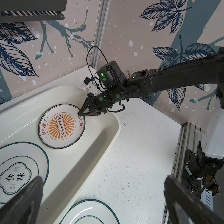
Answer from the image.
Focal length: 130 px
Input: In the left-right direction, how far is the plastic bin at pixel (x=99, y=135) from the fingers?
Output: left: 9mm
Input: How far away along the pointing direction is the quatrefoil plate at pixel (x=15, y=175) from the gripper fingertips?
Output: about 184mm
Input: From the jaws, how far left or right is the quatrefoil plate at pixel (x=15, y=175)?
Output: left: 249mm
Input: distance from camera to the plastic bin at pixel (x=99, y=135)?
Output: about 534mm
